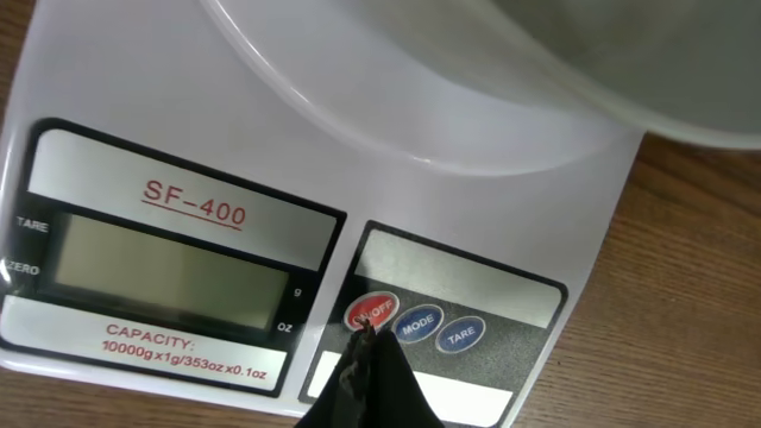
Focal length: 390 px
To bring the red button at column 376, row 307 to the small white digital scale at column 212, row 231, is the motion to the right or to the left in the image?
left

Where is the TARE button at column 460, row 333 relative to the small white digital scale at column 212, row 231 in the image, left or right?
right

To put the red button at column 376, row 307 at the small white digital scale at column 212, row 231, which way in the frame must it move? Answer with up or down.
up

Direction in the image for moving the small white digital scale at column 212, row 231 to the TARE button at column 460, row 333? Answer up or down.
down

